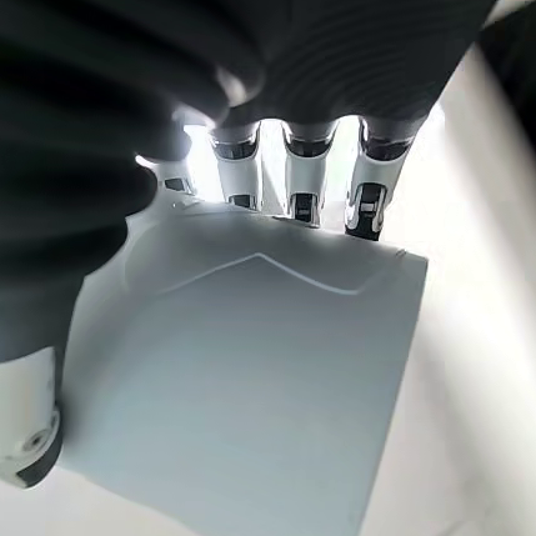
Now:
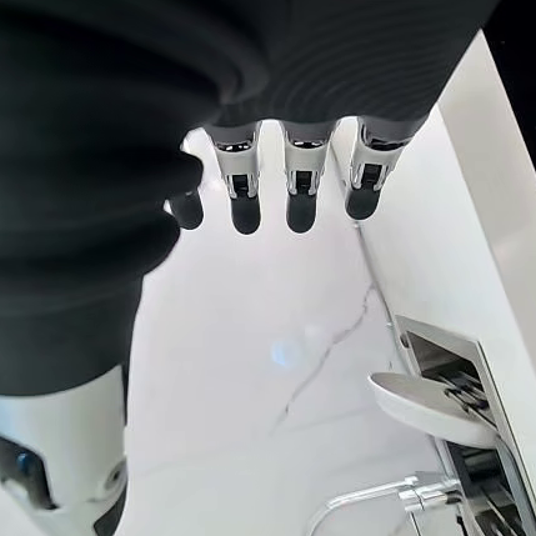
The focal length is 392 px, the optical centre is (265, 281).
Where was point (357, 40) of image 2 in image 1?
on the gripper
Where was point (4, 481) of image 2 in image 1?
on the gripper
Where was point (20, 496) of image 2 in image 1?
on the gripper
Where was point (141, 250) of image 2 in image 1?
on the gripper
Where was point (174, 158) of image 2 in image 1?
on the gripper
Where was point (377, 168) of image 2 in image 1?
on the gripper
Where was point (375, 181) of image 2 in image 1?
on the gripper
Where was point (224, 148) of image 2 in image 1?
on the gripper
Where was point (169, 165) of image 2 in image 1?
on the gripper
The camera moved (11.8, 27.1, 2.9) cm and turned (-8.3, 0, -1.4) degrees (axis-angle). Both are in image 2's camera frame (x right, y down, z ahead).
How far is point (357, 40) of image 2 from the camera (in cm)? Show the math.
Match in image 1: it moves with the camera, so can't triangulate
Depth by eye ≈ 7.1 cm
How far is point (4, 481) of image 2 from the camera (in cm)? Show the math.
Match in image 1: it moves with the camera, so can't triangulate
Depth by eye ≈ 7.2 cm
